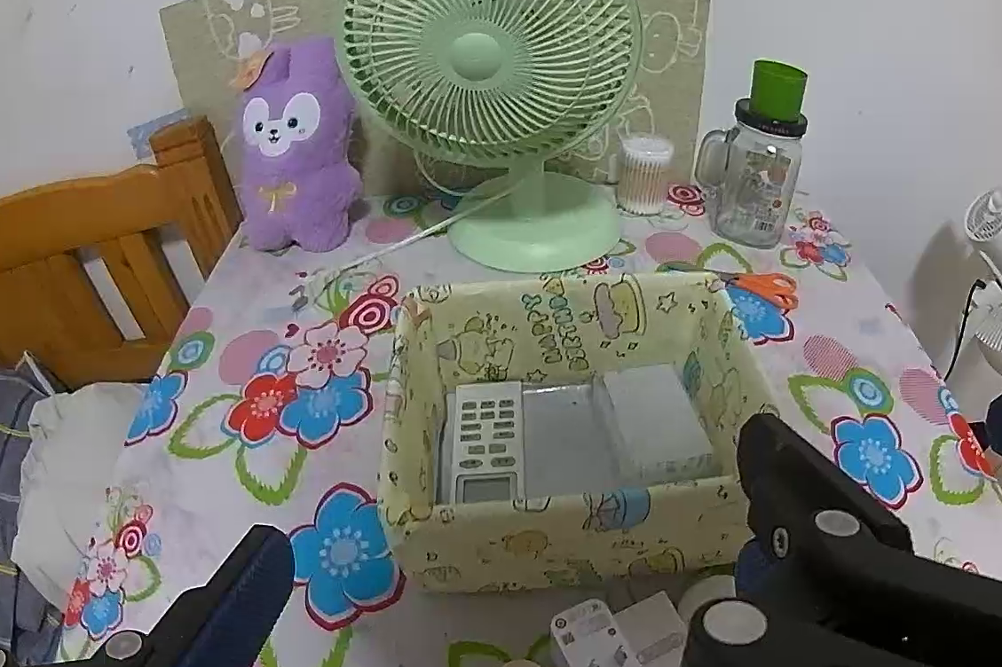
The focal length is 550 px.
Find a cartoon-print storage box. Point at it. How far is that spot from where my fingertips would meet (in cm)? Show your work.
Where the fingertips would meet: at (509, 517), depth ≈ 13.1 cm
Cartoon-print storage box: at (556, 330), depth ≈ 34.2 cm
Forward = object depth − fingertip depth = 34.2 − 13.1 = 21.1 cm
Right of the fingertips ≈ 2.9 cm
Down from the fingertips ≈ -6.3 cm
Straight-line distance = √(forward² + right² + down²) = √(21.1² + 2.9² + (-6.3)²) = 22.2 cm
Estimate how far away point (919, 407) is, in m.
0.359
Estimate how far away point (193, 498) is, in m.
0.335
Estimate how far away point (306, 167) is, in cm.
47.8
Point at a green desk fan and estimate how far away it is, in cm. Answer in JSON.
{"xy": [492, 22], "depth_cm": 29.0}
